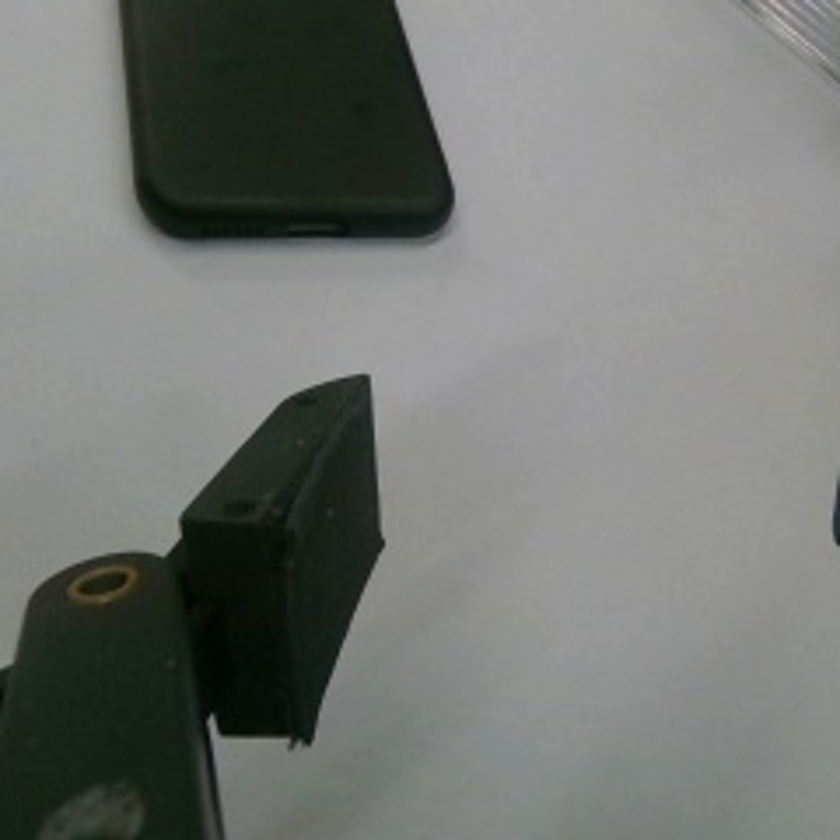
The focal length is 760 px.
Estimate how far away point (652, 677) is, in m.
0.167
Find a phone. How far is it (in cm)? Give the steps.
Location: (281, 124)
Edge pixels: (131, 119), (432, 119)
Size in the image = 432 − 131 = 301 px
Real size ≈ 7.6 cm
Distance = focal length × real size / size in the image = 760 × 7.6 / 301 = 19.2 cm
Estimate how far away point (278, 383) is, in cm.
17.1
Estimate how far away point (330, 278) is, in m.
0.189
